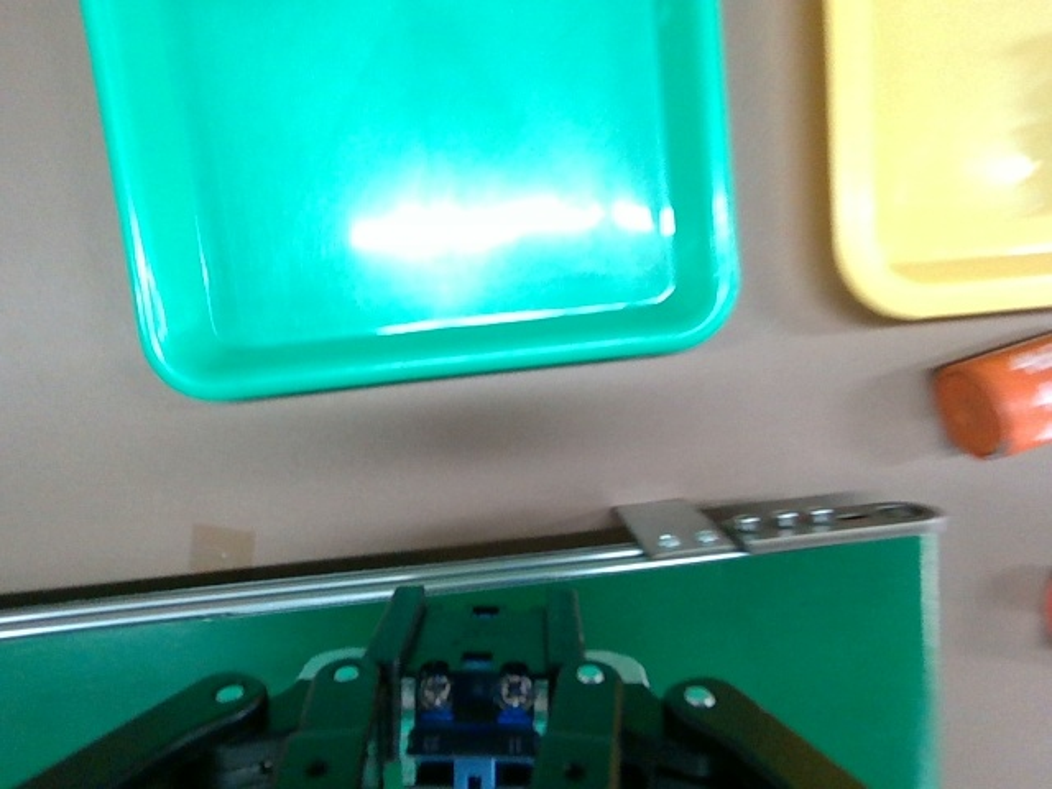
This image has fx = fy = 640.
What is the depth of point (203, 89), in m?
0.28
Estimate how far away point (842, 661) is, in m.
0.24
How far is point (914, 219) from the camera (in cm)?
29.2
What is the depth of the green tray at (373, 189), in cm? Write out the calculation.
Physical size: about 25.3 cm
Edge pixels: (119, 202), (729, 161)
Size in pixels = sqrt((729 - 119)^2 + (202 - 161)^2) = 611 px
Distance = focal length * physical size / size in pixels = 640 * 25.3 / 611 = 26.5 cm
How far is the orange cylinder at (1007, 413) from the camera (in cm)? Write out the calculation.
Physical size: about 4.5 cm
Edge pixels: (988, 352), (1019, 451)
Size in pixels = sqrt((1019 - 988)^2 + (451 - 352)^2) = 104 px
Distance = focal length * physical size / size in pixels = 640 * 4.5 / 104 = 27.7 cm
